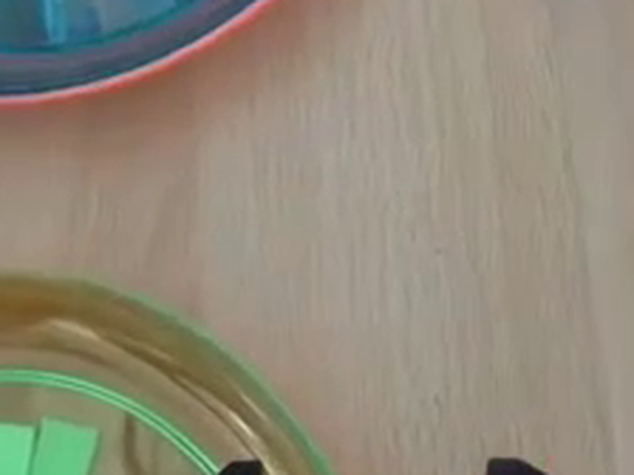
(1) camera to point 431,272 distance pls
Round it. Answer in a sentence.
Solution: Along the camera's viewing axis, point 431,272 is 18 cm out.
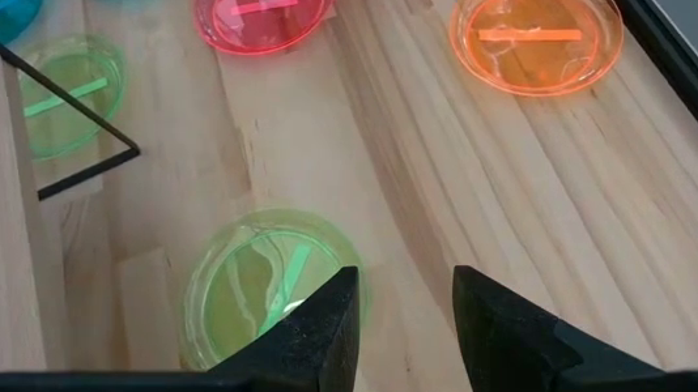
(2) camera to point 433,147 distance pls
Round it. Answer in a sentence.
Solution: Along the camera's viewing axis, point 433,147 is 38 cm out.
